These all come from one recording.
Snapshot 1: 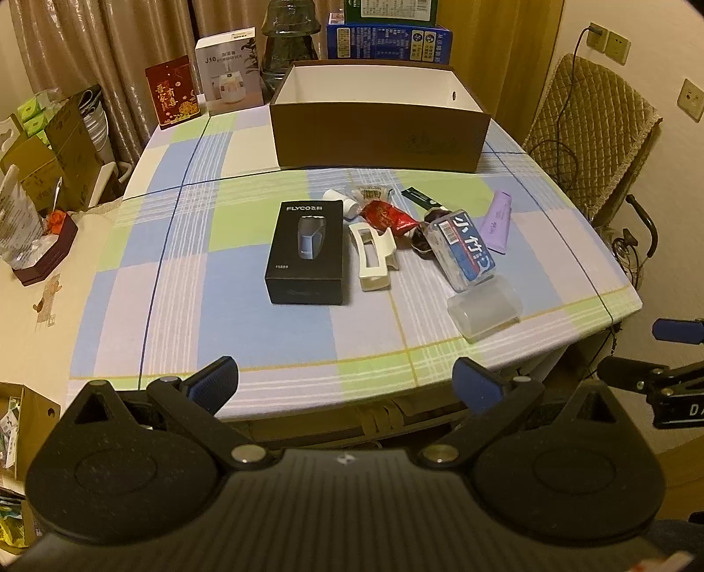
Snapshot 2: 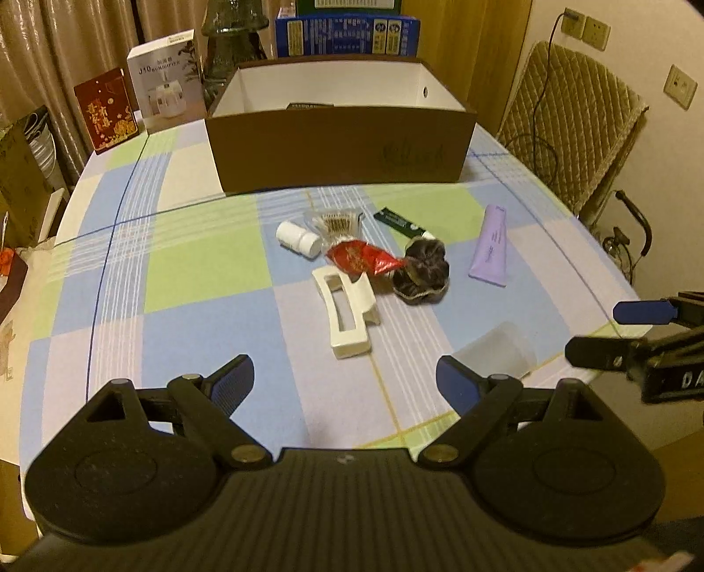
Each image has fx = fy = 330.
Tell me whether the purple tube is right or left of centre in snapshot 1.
right

